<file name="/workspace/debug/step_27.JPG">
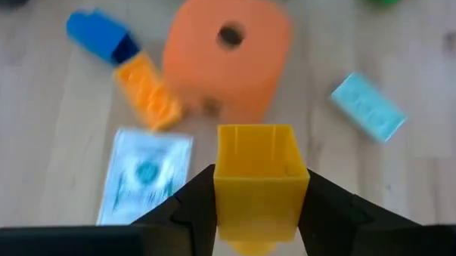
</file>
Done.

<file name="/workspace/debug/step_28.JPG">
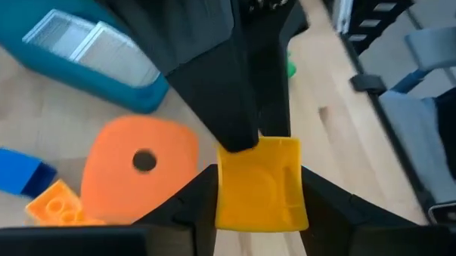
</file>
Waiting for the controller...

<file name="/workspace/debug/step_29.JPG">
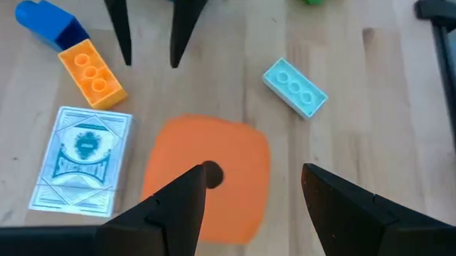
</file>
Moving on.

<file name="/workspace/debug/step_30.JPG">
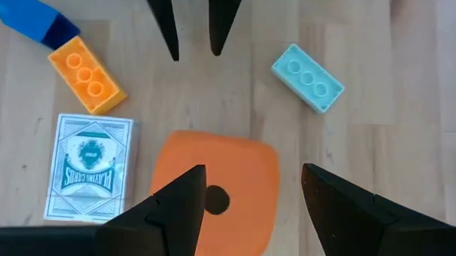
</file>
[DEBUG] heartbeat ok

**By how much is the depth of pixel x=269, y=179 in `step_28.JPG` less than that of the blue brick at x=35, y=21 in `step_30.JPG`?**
11.9 cm.

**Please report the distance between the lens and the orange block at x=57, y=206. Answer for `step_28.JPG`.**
20.8 cm.

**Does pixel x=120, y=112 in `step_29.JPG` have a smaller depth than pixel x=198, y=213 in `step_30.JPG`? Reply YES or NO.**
NO.

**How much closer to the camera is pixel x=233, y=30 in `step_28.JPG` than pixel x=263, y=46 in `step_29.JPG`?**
19.7 cm.

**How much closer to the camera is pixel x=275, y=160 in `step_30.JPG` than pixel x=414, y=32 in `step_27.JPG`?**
9.0 cm.

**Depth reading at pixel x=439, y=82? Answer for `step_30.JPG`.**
23.9 cm.

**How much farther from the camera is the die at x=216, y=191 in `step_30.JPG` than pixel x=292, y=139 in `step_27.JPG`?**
4.9 cm.

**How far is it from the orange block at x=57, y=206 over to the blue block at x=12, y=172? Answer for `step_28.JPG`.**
4.6 cm.

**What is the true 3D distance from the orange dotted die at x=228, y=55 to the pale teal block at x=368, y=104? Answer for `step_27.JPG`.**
14.6 cm.

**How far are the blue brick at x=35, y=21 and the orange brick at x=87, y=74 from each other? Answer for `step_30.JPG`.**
5.8 cm.

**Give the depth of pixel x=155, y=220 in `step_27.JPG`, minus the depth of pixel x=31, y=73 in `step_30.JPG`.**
-17.4 cm.

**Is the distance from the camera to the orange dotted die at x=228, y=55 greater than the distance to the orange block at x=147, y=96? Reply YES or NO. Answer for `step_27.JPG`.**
NO.

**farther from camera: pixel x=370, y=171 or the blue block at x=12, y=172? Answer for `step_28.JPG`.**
Pixel x=370, y=171.

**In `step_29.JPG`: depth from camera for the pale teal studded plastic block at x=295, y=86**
25.3 cm.

